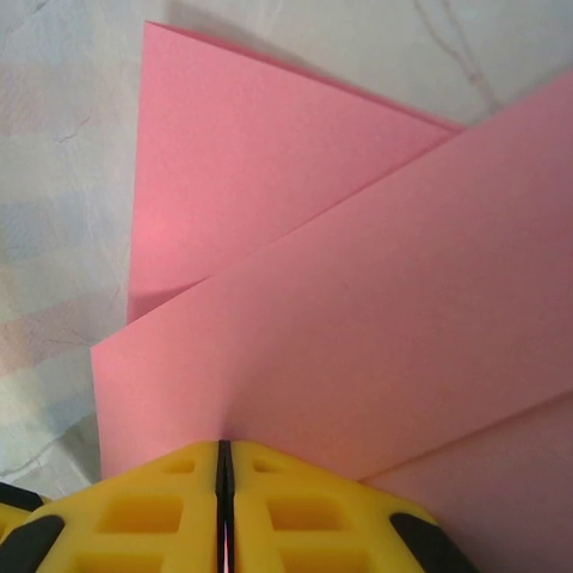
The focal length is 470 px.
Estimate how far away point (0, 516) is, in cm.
13.0
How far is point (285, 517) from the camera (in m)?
0.071
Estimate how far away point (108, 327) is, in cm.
12.3
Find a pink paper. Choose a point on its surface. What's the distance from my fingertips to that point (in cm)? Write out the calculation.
Where the fingertips would meet: pixel (226, 465), depth: about 9.3 cm
Pink paper: pixel (432, 309), depth: about 5.5 cm
Ahead = object depth - fingertip depth = 5.5 - 9.3 = -3.8 cm
Right of the fingertips: about 2.4 cm
Down from the fingertips: about -3.3 cm
Total distance = sqrt(ahead^2 + right^2 + down^2) = sqrt((-3.8)^2 + 2.4^2 + (-3.3)^2) = 5.6 cm
